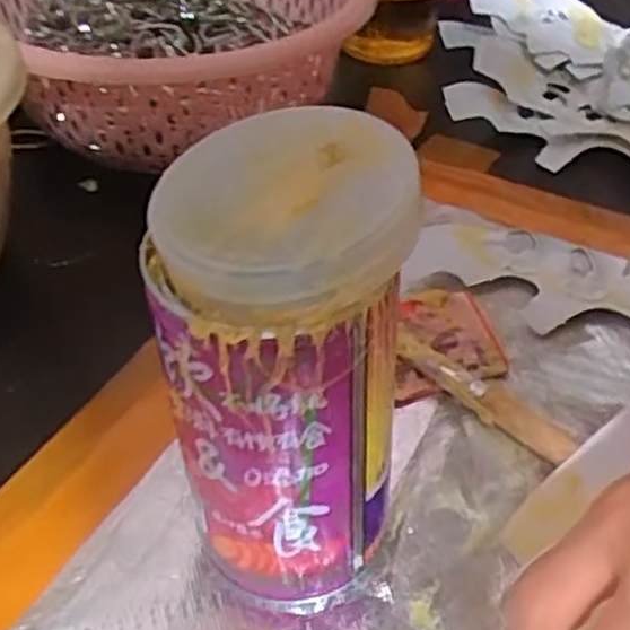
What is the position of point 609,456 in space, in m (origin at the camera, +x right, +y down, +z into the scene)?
(0.104, 0.050, 0.286)

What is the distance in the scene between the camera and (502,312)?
0.36 metres

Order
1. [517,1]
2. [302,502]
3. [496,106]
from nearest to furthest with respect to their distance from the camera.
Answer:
1. [302,502]
2. [496,106]
3. [517,1]

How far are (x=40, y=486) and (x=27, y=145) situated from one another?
0.788 feet

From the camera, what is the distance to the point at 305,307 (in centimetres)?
18.2

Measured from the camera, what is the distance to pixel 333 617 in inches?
10.20

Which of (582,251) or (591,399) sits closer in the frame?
(591,399)

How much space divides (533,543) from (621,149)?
270 millimetres

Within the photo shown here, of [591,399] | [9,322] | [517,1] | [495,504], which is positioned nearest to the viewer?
[495,504]

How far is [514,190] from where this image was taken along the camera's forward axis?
0.45 metres

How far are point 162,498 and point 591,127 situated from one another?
0.33 metres

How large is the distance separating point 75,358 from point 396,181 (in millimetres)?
217

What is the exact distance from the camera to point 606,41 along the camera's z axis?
51.3 centimetres

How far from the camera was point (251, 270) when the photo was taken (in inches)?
7.03

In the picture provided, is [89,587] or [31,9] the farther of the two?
[31,9]

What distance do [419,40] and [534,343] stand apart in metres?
0.29

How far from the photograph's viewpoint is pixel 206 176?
211 millimetres

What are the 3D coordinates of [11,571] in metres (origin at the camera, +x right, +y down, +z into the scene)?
(-0.100, 0.084, 0.273)

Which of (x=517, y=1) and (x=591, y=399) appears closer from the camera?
(x=591, y=399)

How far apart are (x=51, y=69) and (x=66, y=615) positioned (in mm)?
242

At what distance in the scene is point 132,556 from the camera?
275 millimetres

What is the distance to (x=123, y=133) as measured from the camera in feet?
1.36

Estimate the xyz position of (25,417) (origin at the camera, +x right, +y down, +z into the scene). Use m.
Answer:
(-0.114, 0.040, 0.323)
